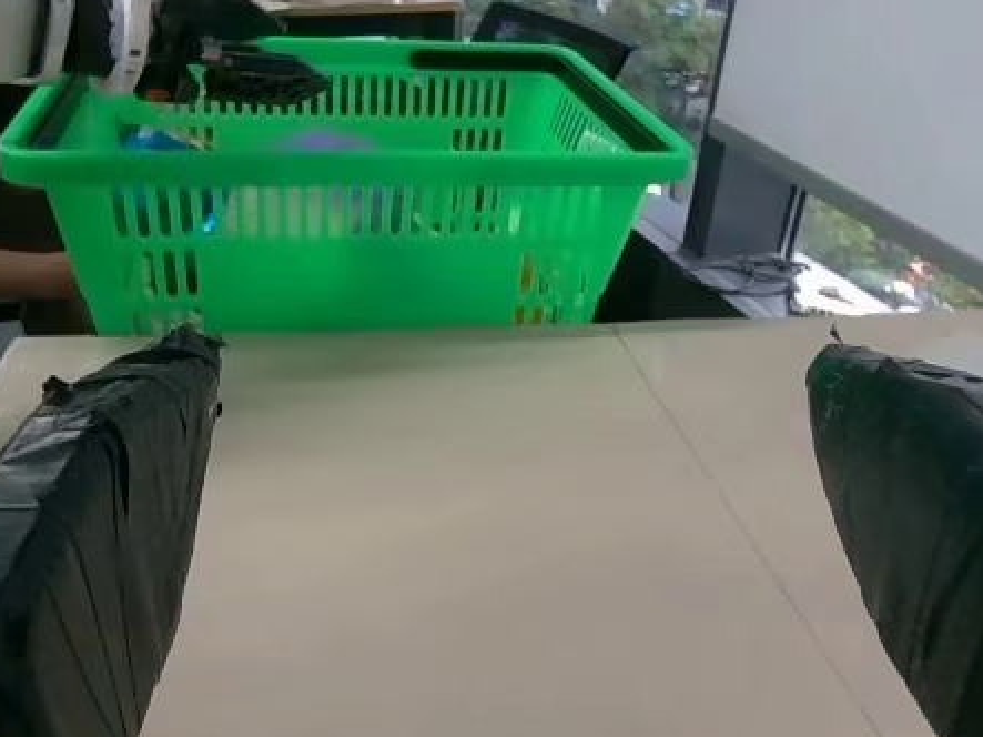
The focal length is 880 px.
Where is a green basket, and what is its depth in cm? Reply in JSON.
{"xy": [387, 247], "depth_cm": 53.6}
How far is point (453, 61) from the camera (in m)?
0.76
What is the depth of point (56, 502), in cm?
6.4
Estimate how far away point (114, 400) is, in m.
0.08
